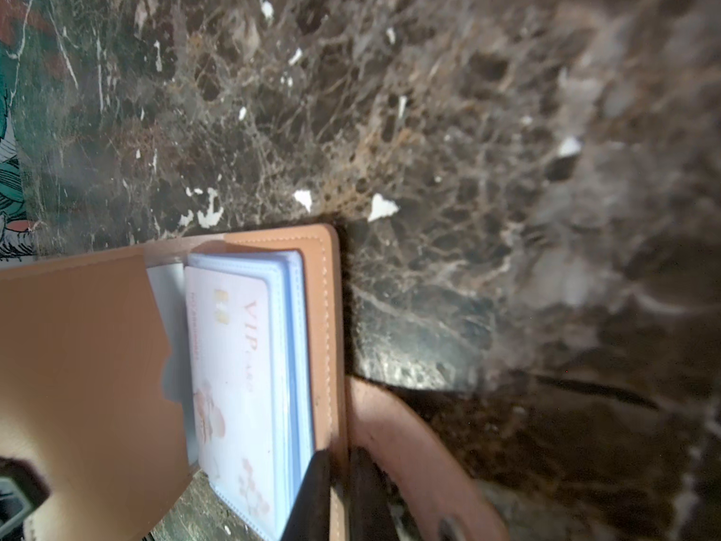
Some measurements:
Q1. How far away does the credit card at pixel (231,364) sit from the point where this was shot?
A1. ~11.1 cm.

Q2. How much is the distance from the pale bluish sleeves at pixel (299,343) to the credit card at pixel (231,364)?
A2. ~3.8 cm.

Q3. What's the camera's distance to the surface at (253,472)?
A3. ~11.1 cm.

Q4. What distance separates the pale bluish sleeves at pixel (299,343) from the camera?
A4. ~9.0 cm.

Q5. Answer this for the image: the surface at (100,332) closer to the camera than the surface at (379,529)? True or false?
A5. False.

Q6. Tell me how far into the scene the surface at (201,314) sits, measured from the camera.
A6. ~12.0 cm.

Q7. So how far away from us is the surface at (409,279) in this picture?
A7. ~7.8 cm.

